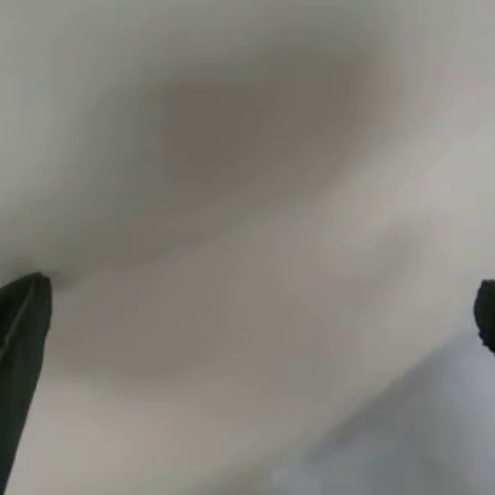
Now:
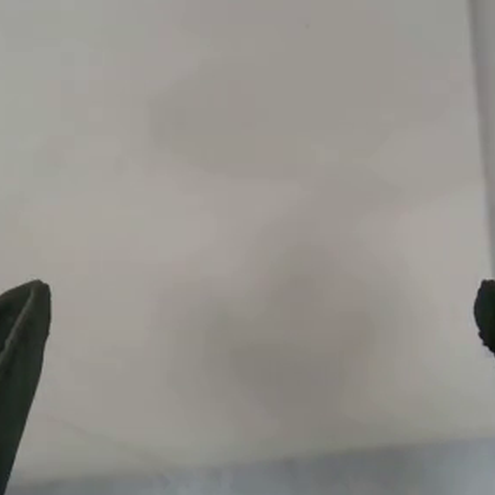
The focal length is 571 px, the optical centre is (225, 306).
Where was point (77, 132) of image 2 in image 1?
out of view
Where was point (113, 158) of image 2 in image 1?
out of view
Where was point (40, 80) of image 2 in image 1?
out of view
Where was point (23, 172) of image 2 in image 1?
out of view
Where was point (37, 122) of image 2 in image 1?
out of view
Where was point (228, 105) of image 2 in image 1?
out of view
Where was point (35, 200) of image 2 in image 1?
out of view
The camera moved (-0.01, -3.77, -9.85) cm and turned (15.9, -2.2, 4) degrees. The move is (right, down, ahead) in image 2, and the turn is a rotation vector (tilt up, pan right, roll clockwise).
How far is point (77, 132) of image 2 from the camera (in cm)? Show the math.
Same point in image 1: out of view, so can't triangulate
Depth by eye: about 21.3 cm
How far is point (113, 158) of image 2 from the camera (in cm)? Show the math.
Same point in image 1: out of view, so can't triangulate
Depth by eye: about 22.5 cm
